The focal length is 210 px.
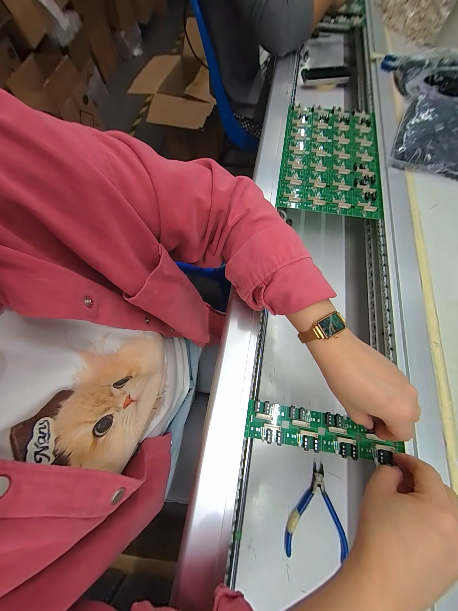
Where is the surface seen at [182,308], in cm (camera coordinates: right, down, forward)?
(-6.1, 0.4, 27.1)

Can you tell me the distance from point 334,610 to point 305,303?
21.9 cm

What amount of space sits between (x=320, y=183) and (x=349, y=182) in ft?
0.19

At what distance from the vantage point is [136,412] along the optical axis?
0.768ft

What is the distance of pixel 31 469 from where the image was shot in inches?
5.87

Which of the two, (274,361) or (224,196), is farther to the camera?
(274,361)

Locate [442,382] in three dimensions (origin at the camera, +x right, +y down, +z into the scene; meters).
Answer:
(0.263, 0.095, 0.256)

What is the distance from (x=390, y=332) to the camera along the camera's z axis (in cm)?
29.2

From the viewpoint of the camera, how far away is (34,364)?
0.15 meters

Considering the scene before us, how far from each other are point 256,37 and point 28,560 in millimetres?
1064

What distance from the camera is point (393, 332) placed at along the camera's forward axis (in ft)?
0.95

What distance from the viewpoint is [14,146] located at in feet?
0.39

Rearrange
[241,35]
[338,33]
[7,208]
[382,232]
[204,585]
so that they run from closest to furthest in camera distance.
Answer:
[7,208] < [204,585] < [382,232] < [241,35] < [338,33]

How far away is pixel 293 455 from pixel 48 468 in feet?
1.06

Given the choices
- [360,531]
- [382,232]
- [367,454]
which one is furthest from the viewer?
[382,232]

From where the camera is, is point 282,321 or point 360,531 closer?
point 360,531

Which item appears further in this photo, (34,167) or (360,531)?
(360,531)

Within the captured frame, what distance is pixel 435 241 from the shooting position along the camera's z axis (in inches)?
13.07

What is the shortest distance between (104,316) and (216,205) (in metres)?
0.15

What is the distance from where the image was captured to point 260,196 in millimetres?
231

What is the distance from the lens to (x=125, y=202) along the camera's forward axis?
0.16 meters

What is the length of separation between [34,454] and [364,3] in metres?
1.34

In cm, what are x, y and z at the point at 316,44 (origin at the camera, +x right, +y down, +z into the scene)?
(33.3, -99.8, 79.2)
